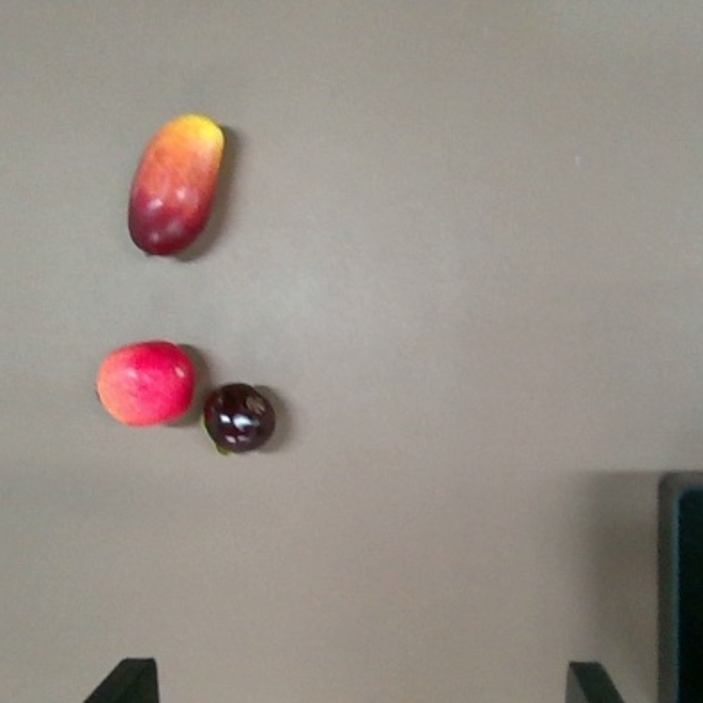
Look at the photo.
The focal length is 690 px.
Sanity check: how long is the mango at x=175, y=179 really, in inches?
4.6 inches
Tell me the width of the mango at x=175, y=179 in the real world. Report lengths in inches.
2.5 inches
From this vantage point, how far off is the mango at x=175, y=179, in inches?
22.1 inches
